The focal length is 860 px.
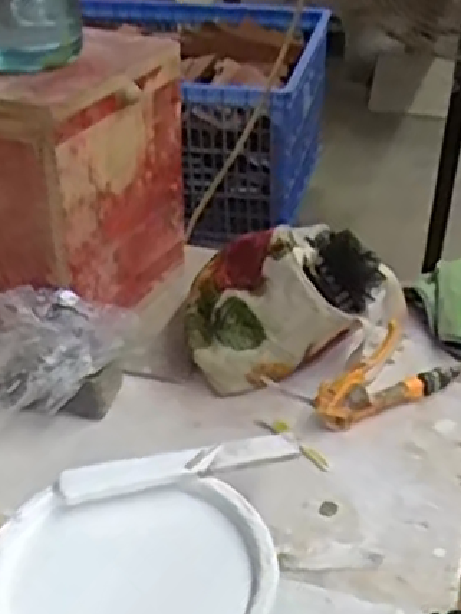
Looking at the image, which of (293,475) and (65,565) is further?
(293,475)

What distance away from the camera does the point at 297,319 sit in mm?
888

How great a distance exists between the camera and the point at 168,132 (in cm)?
102.9

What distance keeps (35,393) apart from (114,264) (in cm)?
19.4

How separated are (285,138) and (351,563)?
150.8 cm

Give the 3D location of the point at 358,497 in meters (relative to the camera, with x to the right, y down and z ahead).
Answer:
(0.123, 0.183, 0.819)

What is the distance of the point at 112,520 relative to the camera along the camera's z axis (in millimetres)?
685

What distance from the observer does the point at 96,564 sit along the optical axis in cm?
64.7

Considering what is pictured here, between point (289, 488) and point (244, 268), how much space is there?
254mm

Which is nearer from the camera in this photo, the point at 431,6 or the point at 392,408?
the point at 392,408

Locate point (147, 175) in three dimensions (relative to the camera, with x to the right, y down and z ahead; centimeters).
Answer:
(-9.7, -15.1, 100.5)

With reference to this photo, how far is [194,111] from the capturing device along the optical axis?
6.894 ft

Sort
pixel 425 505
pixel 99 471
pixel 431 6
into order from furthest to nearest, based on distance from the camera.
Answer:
pixel 431 6 > pixel 425 505 > pixel 99 471

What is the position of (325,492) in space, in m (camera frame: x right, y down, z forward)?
(0.091, 0.179, 0.822)

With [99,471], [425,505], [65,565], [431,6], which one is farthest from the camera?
[431,6]

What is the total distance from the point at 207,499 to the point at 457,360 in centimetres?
40.7

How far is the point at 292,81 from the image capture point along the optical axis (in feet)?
7.321

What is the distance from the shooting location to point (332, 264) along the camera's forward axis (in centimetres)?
97.4

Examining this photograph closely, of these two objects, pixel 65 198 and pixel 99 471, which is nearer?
pixel 99 471

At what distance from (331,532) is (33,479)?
0.958 ft

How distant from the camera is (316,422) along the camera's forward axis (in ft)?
2.957

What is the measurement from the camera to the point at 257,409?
920mm

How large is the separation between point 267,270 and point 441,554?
0.330 metres
